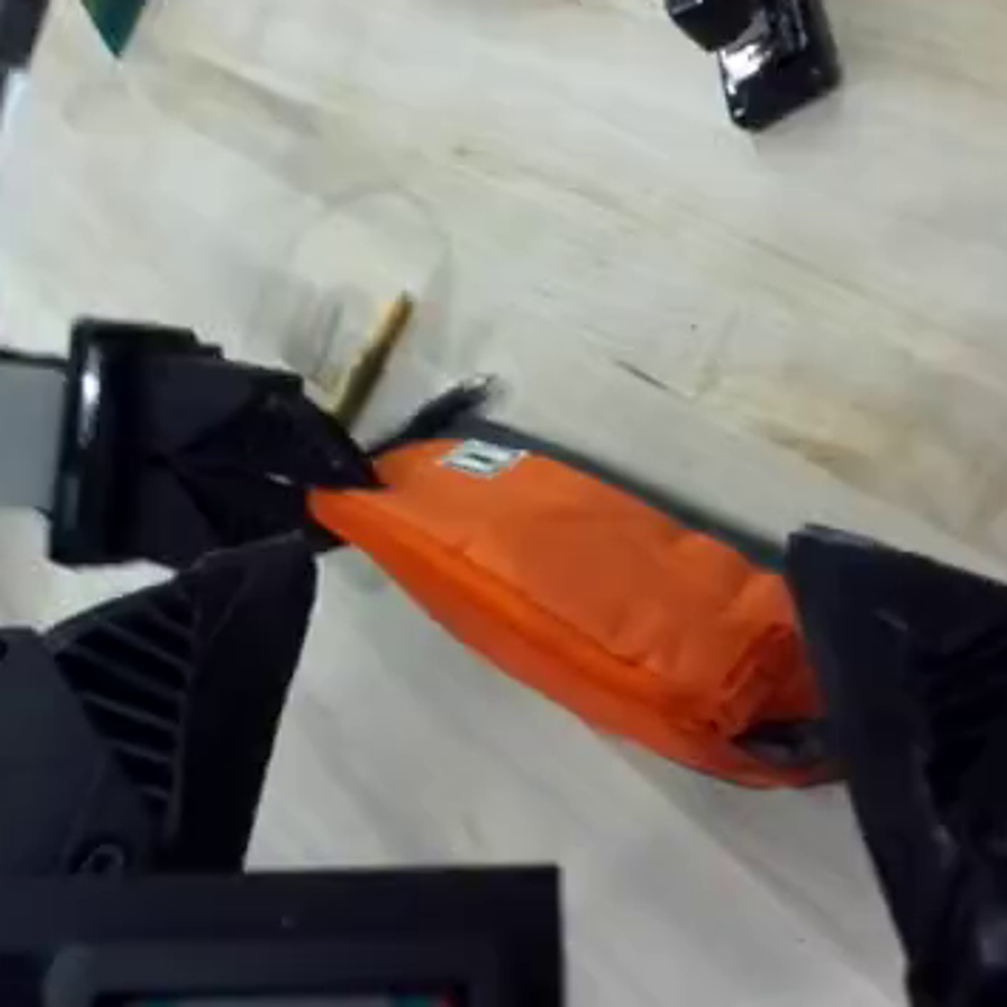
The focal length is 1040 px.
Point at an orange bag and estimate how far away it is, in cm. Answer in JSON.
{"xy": [610, 604], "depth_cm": 32.5}
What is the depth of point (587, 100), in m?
0.471
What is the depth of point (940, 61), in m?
0.359
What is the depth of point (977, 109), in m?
0.348
